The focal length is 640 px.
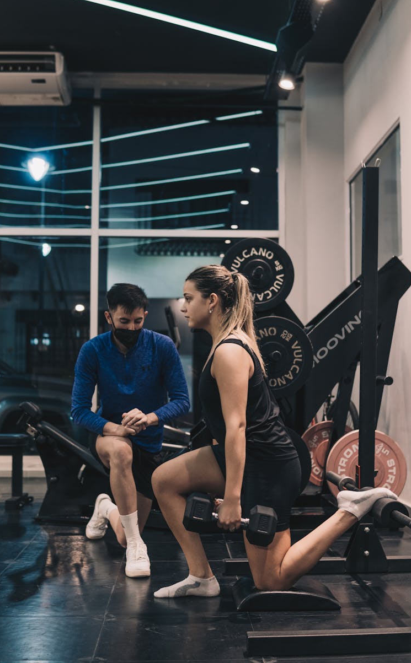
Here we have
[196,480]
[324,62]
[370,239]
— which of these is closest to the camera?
[196,480]

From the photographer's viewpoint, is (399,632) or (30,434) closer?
(399,632)

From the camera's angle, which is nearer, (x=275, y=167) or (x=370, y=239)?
(x=370, y=239)

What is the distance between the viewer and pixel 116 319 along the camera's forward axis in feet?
10.0

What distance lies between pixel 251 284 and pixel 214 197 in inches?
111

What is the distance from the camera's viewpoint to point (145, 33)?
17.7 ft

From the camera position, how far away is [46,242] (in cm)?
623

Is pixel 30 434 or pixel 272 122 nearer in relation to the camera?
pixel 30 434

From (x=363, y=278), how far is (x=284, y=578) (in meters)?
1.32

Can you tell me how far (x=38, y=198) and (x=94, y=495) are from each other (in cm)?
343

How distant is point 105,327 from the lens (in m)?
6.27

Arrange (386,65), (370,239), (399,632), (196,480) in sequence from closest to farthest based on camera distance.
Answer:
1. (399,632)
2. (196,480)
3. (370,239)
4. (386,65)

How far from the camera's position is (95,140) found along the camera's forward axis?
20.6 feet

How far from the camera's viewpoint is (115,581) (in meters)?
2.70

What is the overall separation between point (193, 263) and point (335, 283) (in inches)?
55.2

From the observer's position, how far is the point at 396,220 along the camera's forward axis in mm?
4504

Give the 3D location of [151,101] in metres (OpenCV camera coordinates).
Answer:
(-0.53, -2.27, 6.28)

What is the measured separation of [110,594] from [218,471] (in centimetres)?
70

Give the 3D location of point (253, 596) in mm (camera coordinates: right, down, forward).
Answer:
(172, 949, 2280)

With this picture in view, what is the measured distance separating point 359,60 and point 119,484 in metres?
4.28

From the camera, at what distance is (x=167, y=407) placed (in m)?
3.09

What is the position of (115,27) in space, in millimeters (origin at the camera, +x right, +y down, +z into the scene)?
(-748, -2529, 5303)

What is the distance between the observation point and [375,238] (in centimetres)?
285
